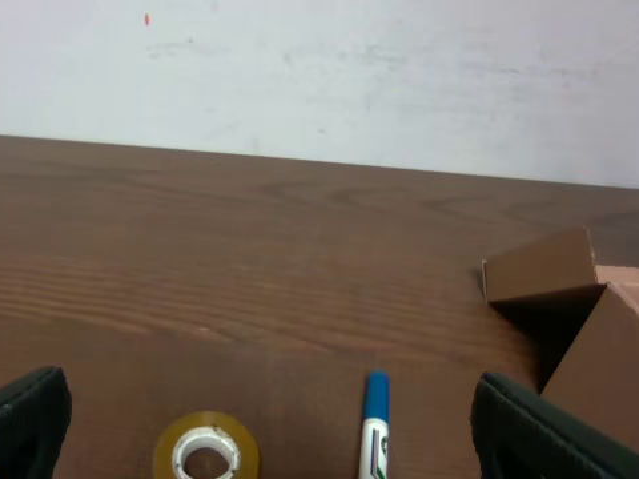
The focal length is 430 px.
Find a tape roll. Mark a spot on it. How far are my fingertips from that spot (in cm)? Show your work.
Where the fingertips would meet: pixel (263, 393), depth: about 9.5 cm
Tape roll: pixel (208, 430), depth: about 23.9 cm
Forward = object depth - fingertip depth = 23.9 - 9.5 = 14.4 cm
Right of the fingertips: about -3.2 cm
Down from the fingertips: about 7.2 cm
Distance = sqrt(forward^2 + right^2 + down^2) = sqrt(14.4^2 + (-3.2)^2 + 7.2^2) = 16.4 cm
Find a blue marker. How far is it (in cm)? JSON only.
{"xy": [377, 394], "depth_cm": 27.1}
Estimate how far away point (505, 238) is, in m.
0.456
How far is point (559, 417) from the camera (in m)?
0.072
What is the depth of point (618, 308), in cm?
22.8
